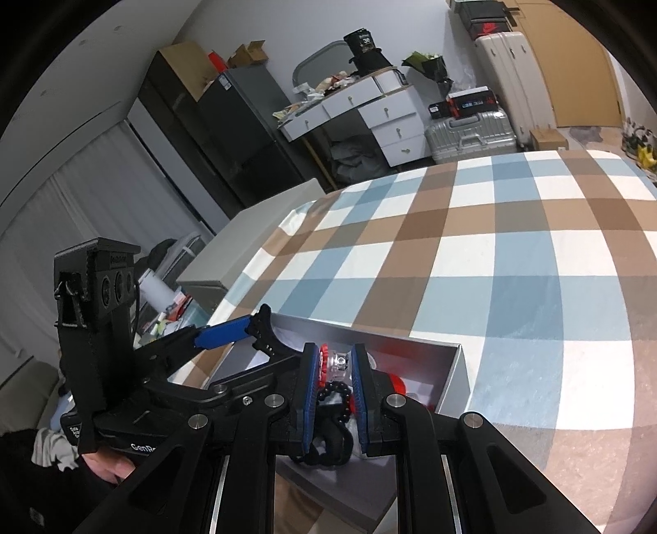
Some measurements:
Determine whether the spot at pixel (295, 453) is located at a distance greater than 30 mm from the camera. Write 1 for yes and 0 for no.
1

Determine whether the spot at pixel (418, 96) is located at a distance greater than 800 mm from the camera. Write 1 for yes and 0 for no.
1

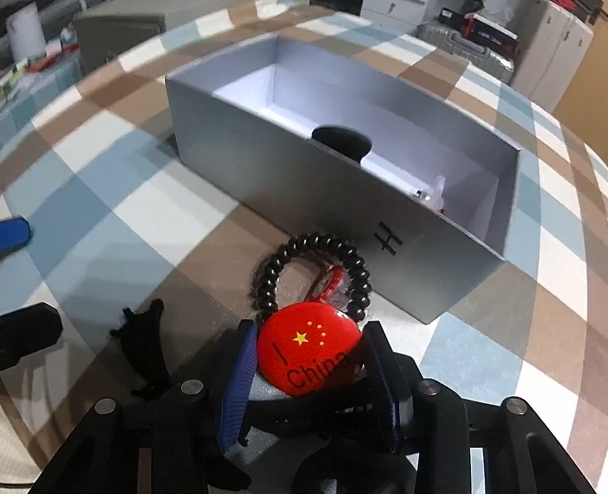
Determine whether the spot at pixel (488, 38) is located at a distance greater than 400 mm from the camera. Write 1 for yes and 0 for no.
1

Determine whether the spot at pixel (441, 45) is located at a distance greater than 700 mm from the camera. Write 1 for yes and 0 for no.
1

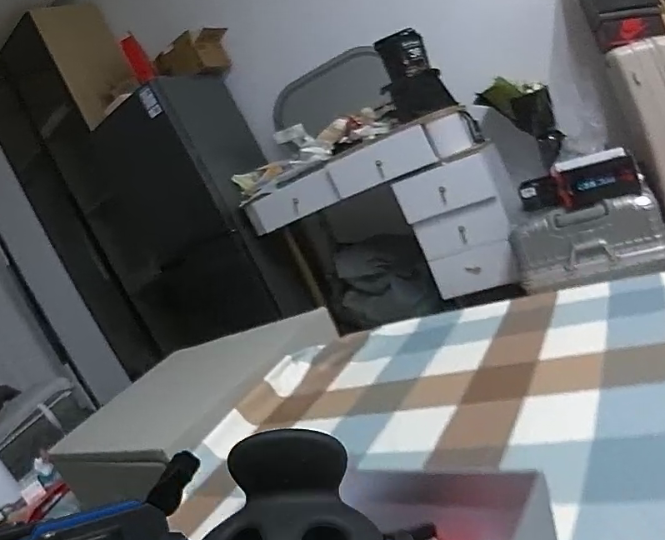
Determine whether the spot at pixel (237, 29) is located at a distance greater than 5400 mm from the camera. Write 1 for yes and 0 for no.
0

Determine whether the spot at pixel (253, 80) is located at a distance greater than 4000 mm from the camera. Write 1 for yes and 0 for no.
0

